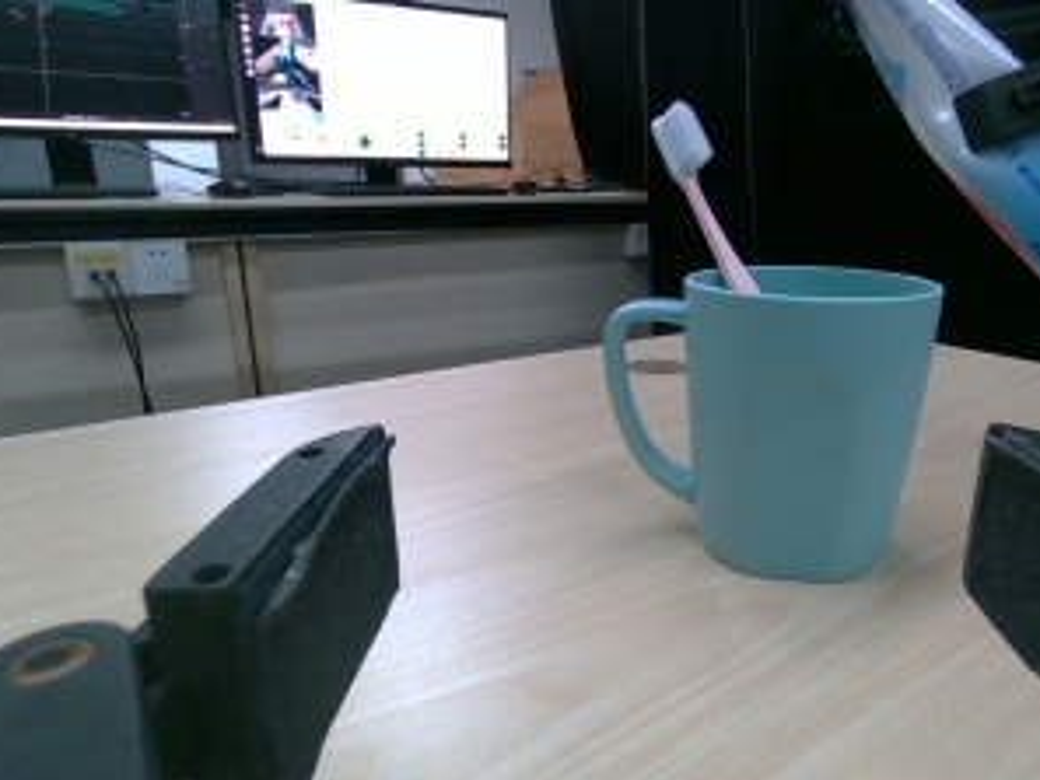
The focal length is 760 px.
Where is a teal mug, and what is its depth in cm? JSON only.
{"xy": [810, 351], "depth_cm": 23.2}
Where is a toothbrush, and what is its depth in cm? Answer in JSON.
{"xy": [681, 134], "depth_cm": 29.2}
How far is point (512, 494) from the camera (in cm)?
33.9
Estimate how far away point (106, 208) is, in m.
0.896
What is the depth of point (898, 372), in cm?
23.9
